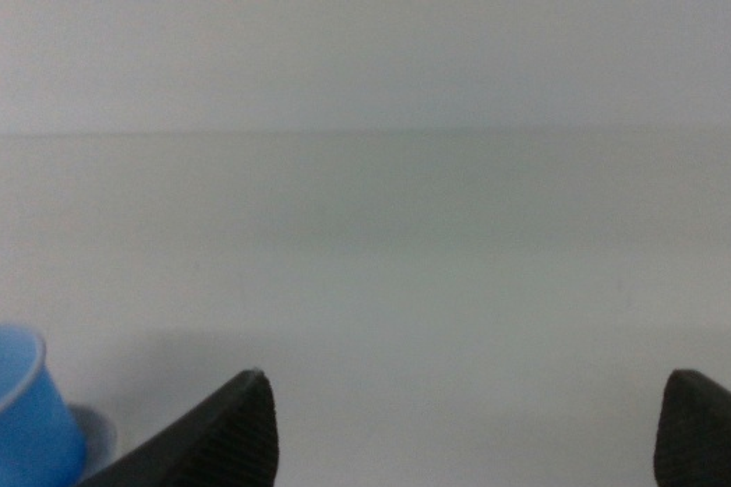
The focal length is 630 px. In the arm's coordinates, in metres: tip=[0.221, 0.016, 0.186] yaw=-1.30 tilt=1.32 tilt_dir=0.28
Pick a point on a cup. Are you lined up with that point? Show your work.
Cup: at (17, 409)
Spot straight below the gripper: below the picture
Error right in the picture ≈ -0.194 m
Error up in the picture ≈ 0.107 m
Picture right, in the arm's axes = (cos(yaw), sin(yaw)) = (cos(-1.30), sin(-1.30)) = (0.267, -0.964)
Picture up, in the arm's axes = (-sin(yaw), cos(yaw)) = (0.964, 0.267)
Move = error right × picture right + error up × picture up = -0.194 × (0.267, -0.964) + 0.107 × (0.964, 0.267) = (0.051, 0.216) m
Goal = tip + move = (0.221, 0.016) + (0.051, 0.216) = (0.272, 0.232) m
Distance to move = √(0.051² + 0.216²) = 0.222 m
Lined up (within 0.02 m)? 0.222 ≥ 0.02, so no
